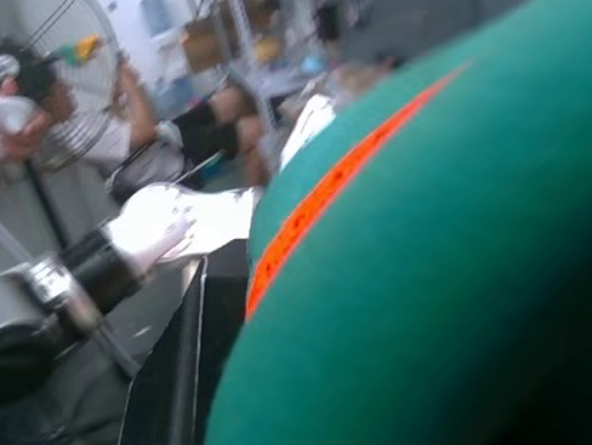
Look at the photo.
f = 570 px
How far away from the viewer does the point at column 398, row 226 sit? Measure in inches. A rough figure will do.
2 in, roughly.
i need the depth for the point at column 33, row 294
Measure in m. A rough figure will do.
I'd estimate 0.37 m.
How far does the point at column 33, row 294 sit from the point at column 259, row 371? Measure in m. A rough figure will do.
The distance is about 0.36 m.
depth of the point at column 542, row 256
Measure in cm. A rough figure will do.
The depth is 5 cm.
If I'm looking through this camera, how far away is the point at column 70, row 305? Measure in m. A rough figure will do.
It's roughly 0.38 m from the lens.
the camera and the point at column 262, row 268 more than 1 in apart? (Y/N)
Y
